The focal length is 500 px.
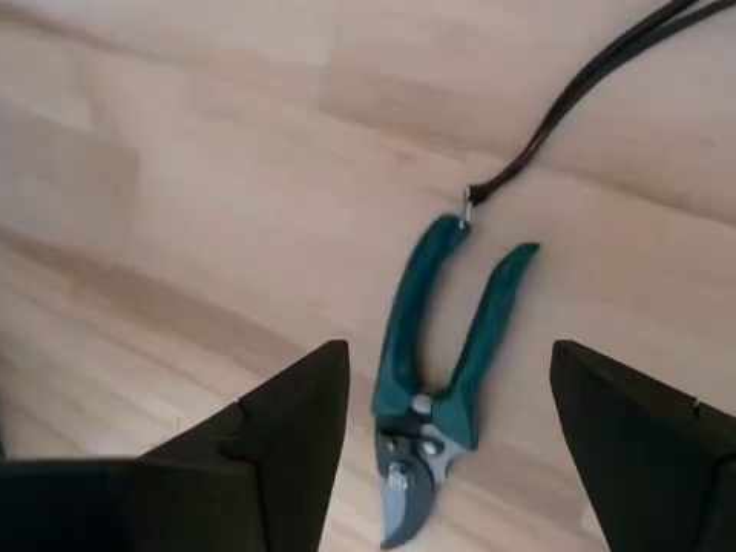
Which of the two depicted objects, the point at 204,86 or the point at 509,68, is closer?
the point at 509,68

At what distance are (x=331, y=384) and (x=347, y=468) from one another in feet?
0.578

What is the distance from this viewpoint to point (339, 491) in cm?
25.3

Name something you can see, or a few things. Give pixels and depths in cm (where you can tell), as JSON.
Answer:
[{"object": "cord", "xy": [580, 88]}, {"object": "shears", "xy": [454, 414], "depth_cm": 20.5}]

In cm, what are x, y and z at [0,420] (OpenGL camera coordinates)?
(-27.2, -10.8, -38.9)

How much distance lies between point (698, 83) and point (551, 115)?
48 millimetres

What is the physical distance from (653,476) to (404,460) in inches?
6.63

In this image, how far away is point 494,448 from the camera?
0.688 ft

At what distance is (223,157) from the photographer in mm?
251

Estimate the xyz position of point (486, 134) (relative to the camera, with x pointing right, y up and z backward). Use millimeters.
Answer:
(46, 55, -190)

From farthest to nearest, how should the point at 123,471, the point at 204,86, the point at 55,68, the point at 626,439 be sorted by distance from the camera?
the point at 55,68, the point at 204,86, the point at 626,439, the point at 123,471

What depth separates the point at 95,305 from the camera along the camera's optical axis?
31.6 cm

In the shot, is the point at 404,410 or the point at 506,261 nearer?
the point at 506,261

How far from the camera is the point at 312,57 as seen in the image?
0.220 meters

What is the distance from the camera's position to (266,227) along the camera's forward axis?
0.808 ft

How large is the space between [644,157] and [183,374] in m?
0.256

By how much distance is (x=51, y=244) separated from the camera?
1.065 ft

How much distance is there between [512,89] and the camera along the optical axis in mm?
183
